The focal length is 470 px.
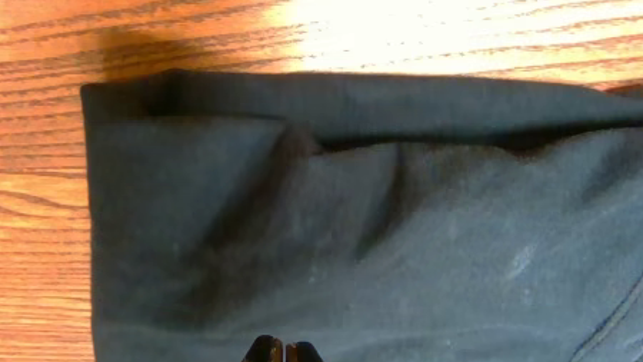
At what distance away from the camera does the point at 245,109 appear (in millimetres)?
162

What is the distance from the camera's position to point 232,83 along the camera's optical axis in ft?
0.52

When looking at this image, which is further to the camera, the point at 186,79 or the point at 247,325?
the point at 247,325

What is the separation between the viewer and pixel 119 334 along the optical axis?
189mm

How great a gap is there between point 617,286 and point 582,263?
19 mm

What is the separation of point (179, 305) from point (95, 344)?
0.154ft

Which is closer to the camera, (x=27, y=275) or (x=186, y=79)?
(x=186, y=79)

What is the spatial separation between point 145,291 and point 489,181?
0.458 ft

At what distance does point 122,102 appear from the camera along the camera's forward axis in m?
0.16

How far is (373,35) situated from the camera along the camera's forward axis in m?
0.16

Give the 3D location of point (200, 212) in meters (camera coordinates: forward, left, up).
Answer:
(0.172, 0.046, -0.012)

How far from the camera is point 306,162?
0.17m

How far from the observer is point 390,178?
0.17 metres

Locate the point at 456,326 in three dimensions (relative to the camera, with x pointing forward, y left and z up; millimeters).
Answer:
(192, -55, -60)

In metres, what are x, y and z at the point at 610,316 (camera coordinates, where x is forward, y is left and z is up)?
(0.195, -0.117, -0.055)

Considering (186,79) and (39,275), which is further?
(39,275)

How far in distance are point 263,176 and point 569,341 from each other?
14.6cm

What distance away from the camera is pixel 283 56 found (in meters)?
0.16

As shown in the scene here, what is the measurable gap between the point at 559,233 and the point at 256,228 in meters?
0.11

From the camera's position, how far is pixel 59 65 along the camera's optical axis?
0.15 metres

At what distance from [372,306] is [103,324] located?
113 millimetres
